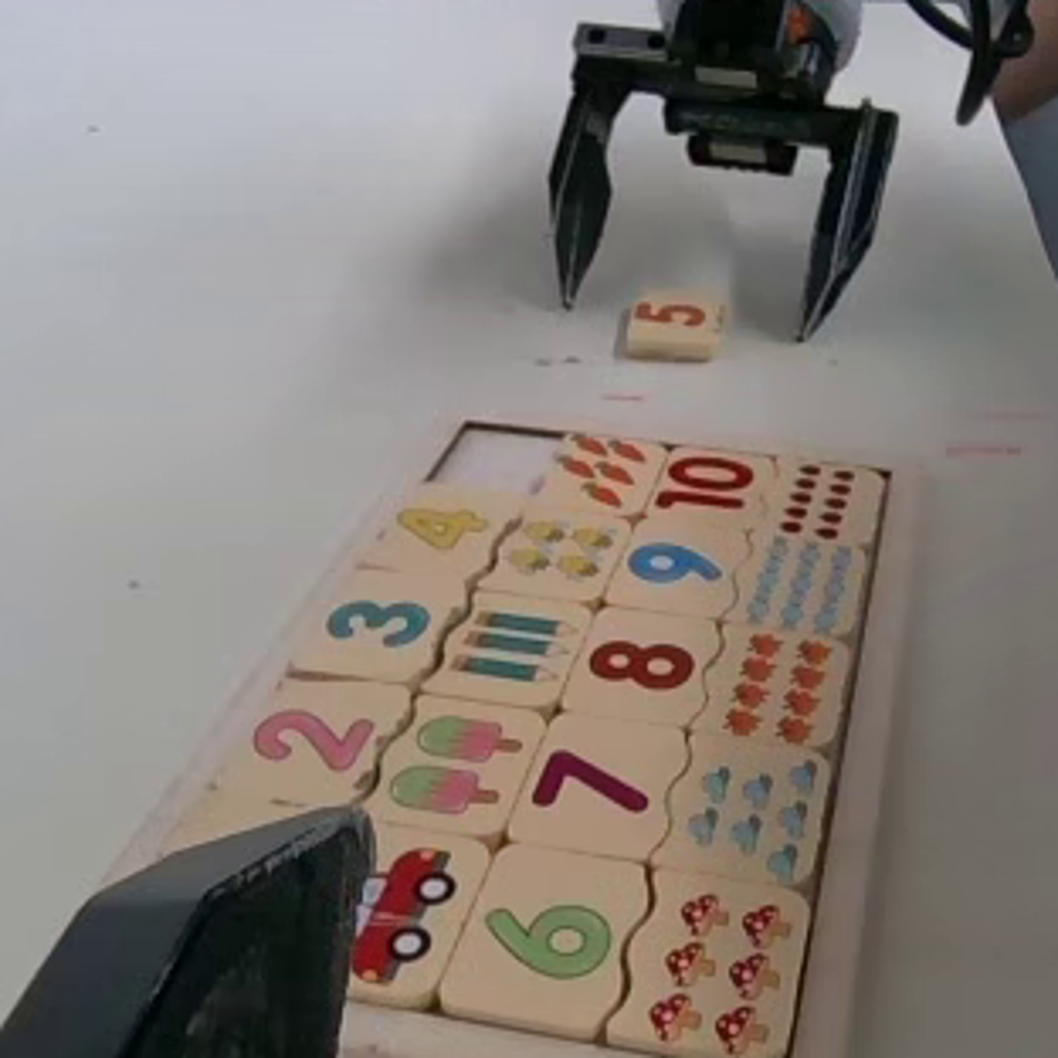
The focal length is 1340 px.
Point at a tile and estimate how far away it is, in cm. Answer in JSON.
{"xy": [540, 964], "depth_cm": 21.5}
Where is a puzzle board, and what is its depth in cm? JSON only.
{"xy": [591, 683], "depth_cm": 27.0}
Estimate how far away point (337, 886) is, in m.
0.090
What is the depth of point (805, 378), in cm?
38.7
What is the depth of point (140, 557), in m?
0.304
